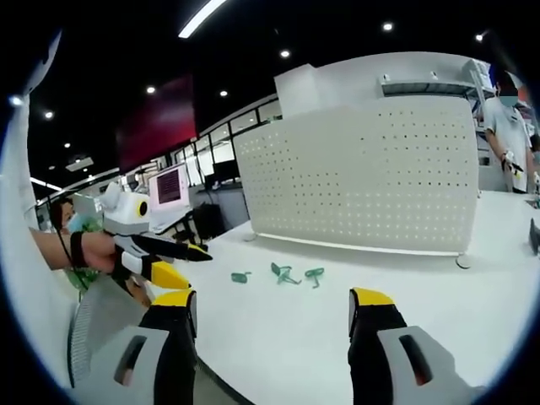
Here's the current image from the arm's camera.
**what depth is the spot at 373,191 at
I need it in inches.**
14 in

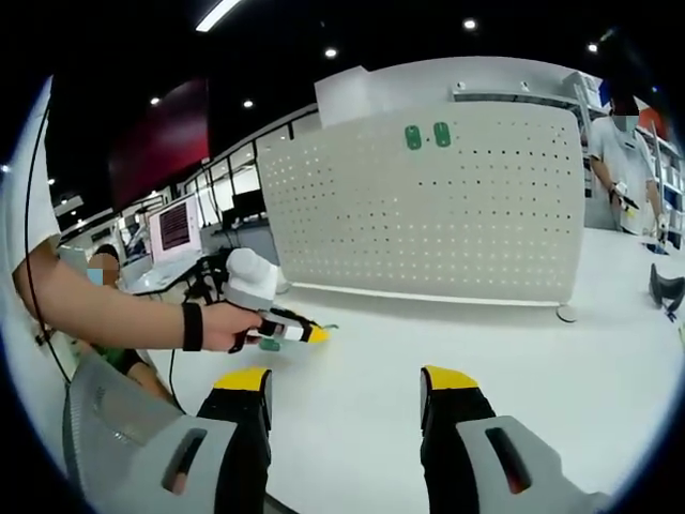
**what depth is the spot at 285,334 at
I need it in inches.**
12 in

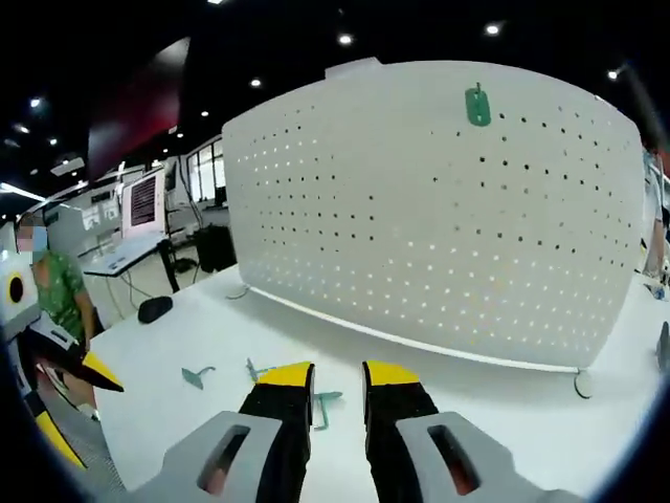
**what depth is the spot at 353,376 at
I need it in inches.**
10 in

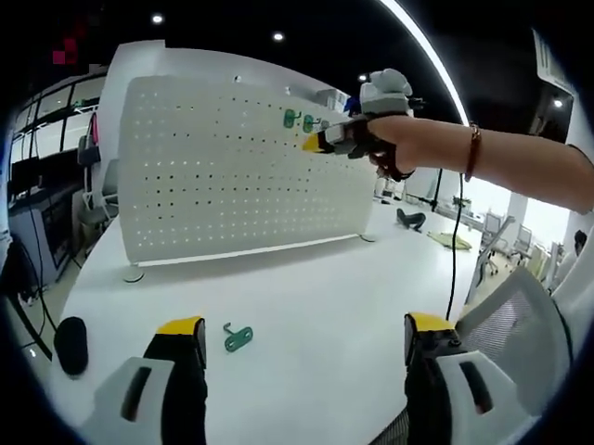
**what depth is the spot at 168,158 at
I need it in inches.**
11 in

